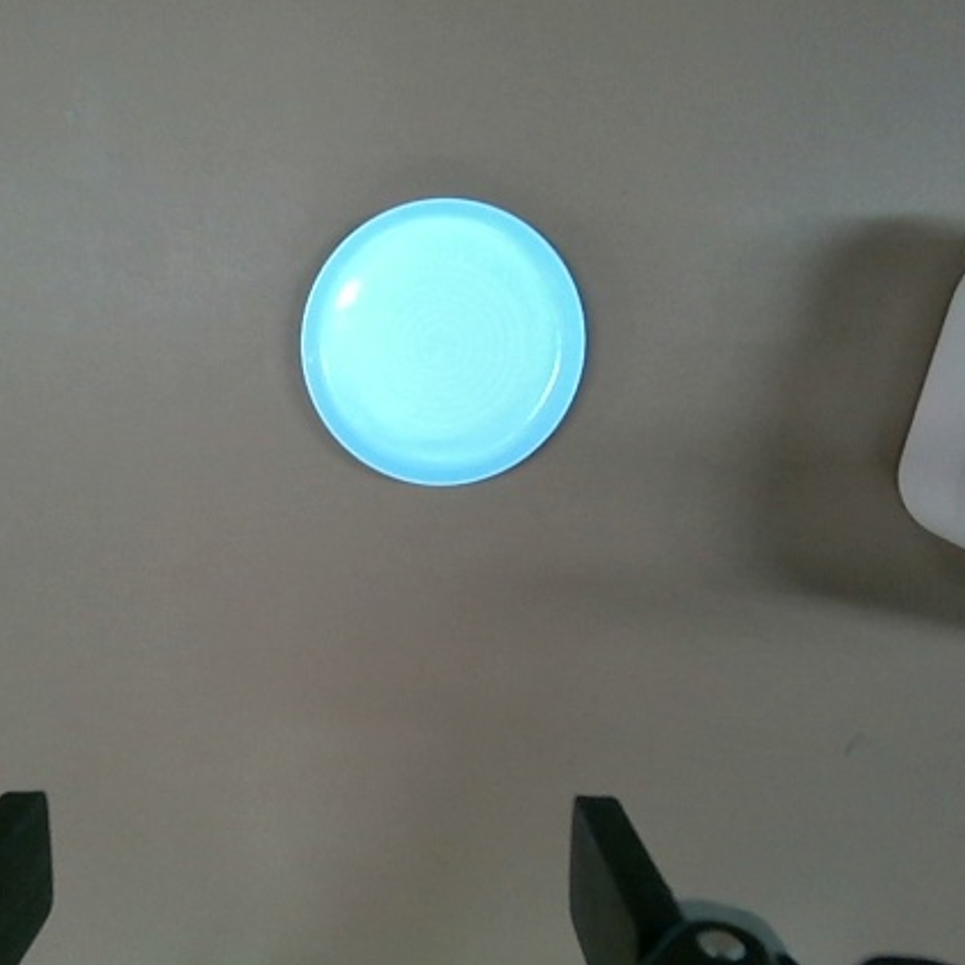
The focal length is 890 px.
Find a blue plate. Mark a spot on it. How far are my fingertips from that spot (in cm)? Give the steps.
Where the fingertips would meet: at (309, 846), depth ≈ 16.4 cm
Blue plate: at (441, 320), depth ≈ 58.9 cm
Forward = object depth - fingertip depth = 58.9 - 16.4 = 42.5 cm
Right of the fingertips ≈ 6.1 cm
Down from the fingertips ≈ -18.9 cm
Straight-line distance = √(forward² + right² + down²) = √(42.5² + 6.1² + (-18.9)²) = 46.9 cm
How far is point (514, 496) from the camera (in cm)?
61.5
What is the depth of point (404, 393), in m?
0.599
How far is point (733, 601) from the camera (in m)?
0.619
